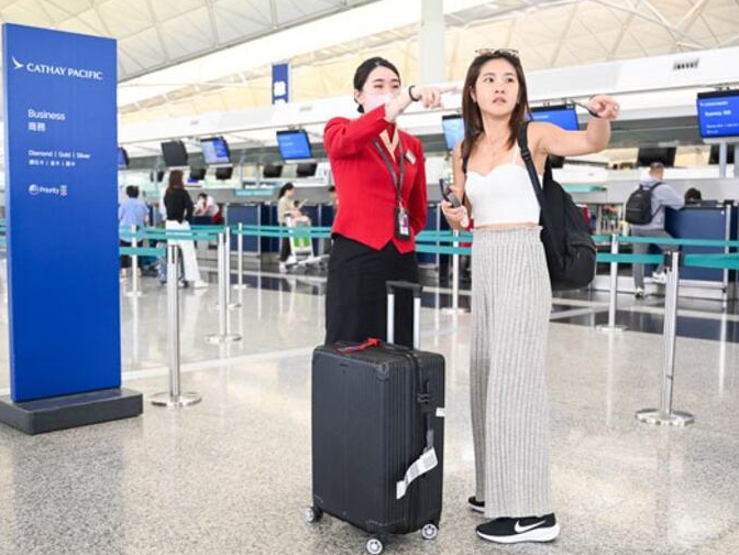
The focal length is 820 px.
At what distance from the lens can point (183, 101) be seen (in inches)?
1788

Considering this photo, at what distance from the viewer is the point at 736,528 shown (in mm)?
3171

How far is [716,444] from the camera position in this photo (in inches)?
173

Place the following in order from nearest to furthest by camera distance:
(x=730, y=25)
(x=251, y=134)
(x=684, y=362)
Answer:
1. (x=684, y=362)
2. (x=251, y=134)
3. (x=730, y=25)

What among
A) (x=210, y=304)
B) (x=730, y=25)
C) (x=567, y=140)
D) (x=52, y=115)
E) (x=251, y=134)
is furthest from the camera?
(x=730, y=25)

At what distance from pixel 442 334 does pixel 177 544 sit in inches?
215

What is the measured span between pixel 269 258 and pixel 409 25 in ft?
45.6

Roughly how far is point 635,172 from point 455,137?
4.99m

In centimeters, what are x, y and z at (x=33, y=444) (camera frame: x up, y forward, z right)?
(-88, 434, -176)

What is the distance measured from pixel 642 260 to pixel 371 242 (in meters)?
3.19

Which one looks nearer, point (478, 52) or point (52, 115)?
point (478, 52)

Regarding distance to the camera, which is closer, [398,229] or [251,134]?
[398,229]

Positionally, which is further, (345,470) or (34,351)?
(34,351)

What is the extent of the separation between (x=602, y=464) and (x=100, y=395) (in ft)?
9.45

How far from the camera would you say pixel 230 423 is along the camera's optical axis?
4.78 metres

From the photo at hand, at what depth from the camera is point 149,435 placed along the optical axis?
453 centimetres

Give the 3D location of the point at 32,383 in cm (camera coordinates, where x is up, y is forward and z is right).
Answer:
(-60, 470, -191)

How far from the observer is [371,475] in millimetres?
2905

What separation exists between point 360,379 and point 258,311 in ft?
24.4

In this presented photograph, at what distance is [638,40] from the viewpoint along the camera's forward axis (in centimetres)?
3475

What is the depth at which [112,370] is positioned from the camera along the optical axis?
500 centimetres

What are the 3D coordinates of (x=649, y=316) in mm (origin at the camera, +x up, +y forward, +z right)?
(-481, 9962, 3448)

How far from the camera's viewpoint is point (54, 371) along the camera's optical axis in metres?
4.78
